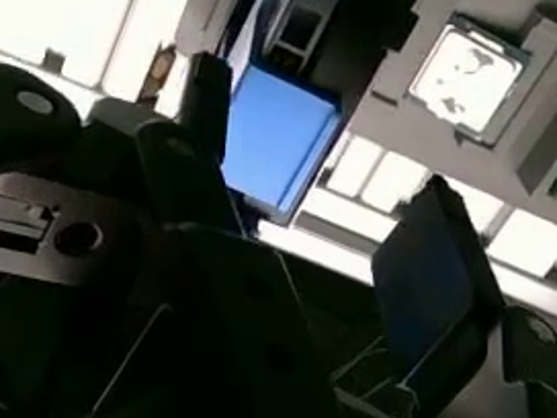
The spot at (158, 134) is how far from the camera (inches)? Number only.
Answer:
4.6
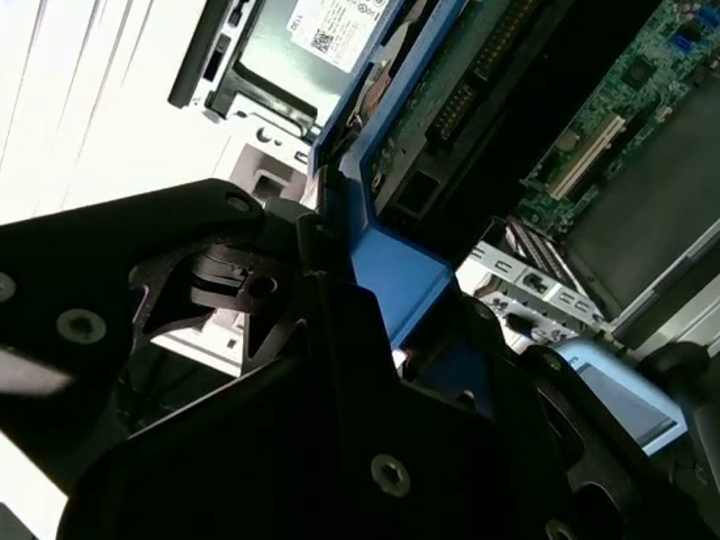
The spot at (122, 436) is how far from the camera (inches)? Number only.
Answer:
2.7
